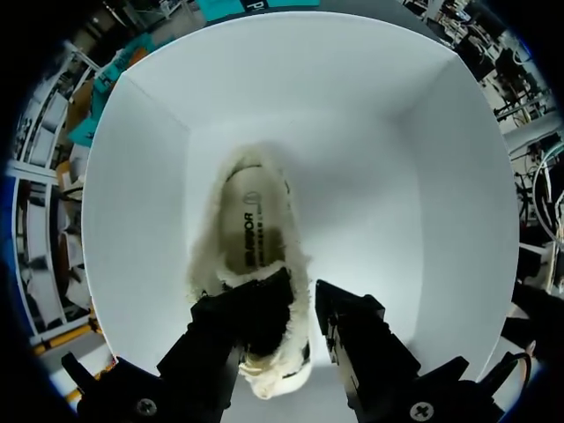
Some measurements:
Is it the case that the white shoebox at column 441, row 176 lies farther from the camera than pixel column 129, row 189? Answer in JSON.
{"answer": true}

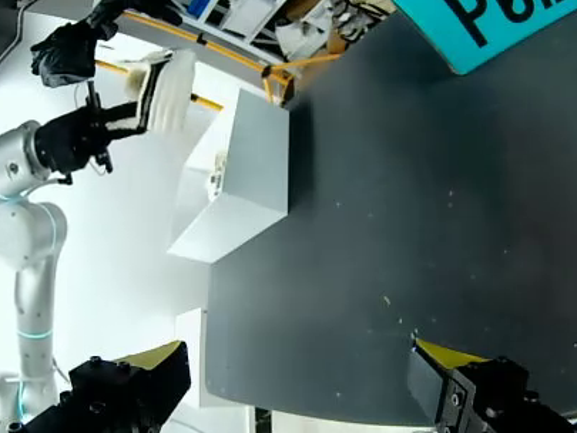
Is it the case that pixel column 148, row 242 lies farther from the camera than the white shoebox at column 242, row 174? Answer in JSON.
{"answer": true}

